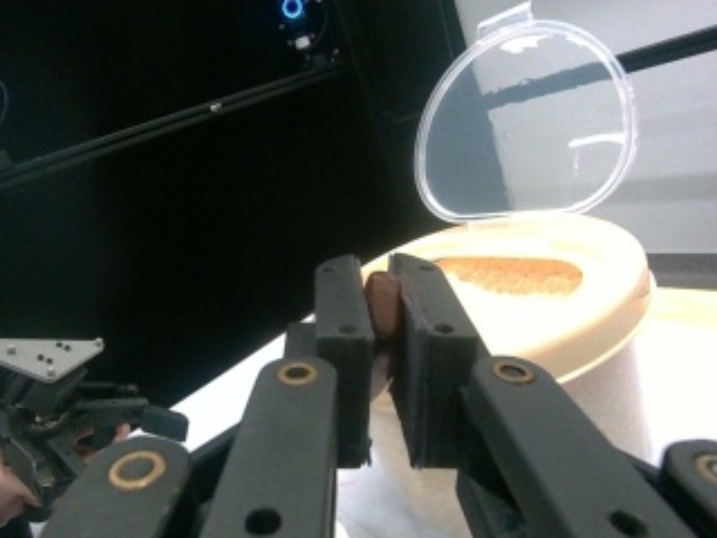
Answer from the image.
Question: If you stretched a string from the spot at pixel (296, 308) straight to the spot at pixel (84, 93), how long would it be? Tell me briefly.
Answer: I get 78.3 centimeters.

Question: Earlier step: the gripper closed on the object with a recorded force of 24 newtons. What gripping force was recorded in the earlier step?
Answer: The recorded gripping force was 24 newtons.

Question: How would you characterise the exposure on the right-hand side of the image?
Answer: The right-hand side is overexposed, with bright areas that appear washed out.

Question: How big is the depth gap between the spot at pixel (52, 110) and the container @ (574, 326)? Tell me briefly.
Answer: Estimated 79.8 centimeters.

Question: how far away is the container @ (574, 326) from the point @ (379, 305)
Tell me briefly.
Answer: Best guess: 15.2 centimeters.

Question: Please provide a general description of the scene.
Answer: A dark gripper in the foreground holds a brownish object between its two fingers. Behind it is a pale container with a raised transparent lid and an orange-brown material visible inside. Another dark mechanical device appears at the lower left, against a largely black background.

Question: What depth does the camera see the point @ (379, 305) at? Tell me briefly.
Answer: About 9.9 centimeters.

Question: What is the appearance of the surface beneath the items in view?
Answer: A pale, brightly lit surface.

